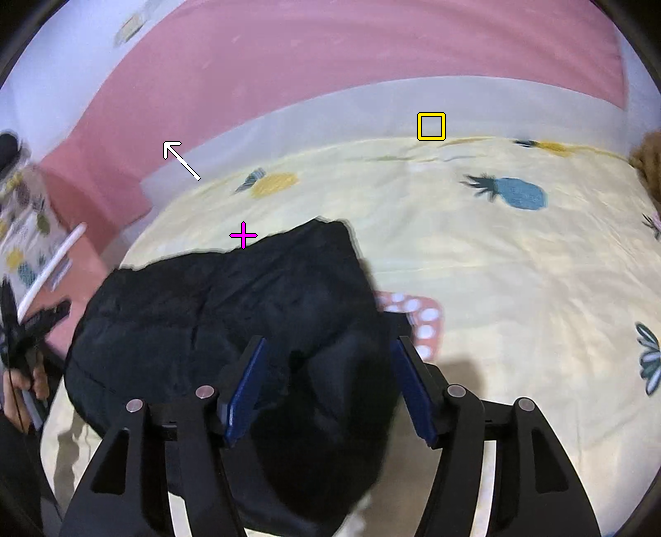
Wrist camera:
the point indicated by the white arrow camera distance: 618 millimetres
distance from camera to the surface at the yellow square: 501 millimetres
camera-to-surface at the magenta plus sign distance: 467 millimetres
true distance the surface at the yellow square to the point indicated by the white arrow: 794 millimetres
